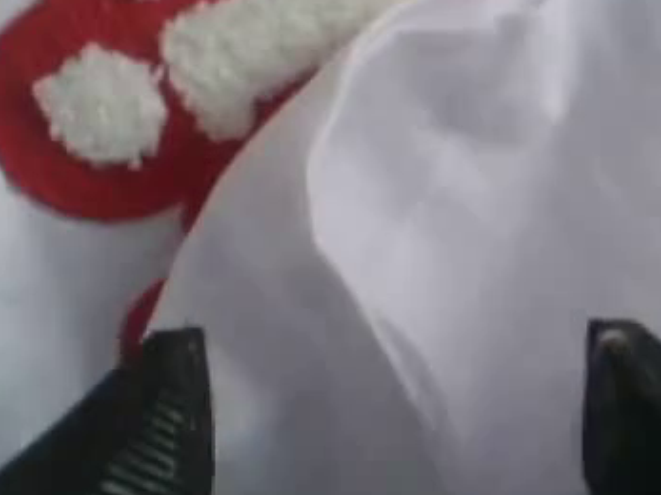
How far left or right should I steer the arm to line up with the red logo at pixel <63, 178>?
Left by 5.8 centimetres.
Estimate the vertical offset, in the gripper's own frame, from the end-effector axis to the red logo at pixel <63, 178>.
Up by 0.8 centimetres.
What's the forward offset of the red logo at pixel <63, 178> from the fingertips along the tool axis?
Approximately 5.3 centimetres.
